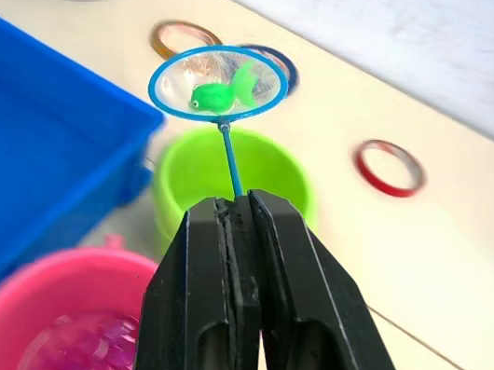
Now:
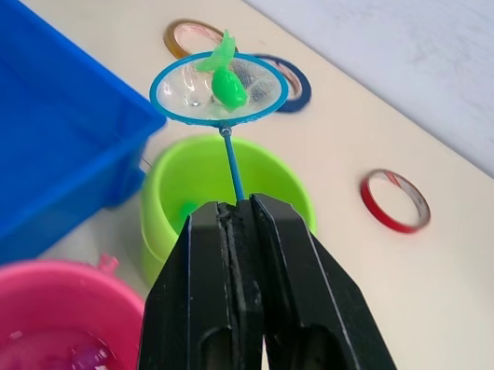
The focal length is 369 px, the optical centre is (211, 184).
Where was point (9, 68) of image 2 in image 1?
[11, 88]
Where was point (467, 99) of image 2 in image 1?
[450, 62]
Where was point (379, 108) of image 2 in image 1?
[366, 82]
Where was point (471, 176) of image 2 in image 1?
[462, 136]
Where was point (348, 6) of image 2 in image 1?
out of view
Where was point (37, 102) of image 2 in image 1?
[42, 117]
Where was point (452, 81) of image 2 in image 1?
[433, 47]
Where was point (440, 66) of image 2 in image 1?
[420, 34]
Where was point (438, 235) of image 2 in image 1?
[435, 195]
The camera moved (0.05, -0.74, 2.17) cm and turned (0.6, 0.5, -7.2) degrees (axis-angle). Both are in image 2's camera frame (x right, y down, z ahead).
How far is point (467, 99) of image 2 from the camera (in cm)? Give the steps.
In image 1: (450, 62)
Lens distortion: too large to triangulate
Depth ≈ 56.1 cm
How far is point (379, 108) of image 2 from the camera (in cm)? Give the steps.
In image 1: (366, 82)
Lens distortion: small
Without the rotation = (366, 82) rotated by (-0.6, -0.5, 7.2) degrees = (373, 106)
Disparity in x = 373 - 379 = -6 px, too small to triangulate
Depth ≈ 56.6 cm
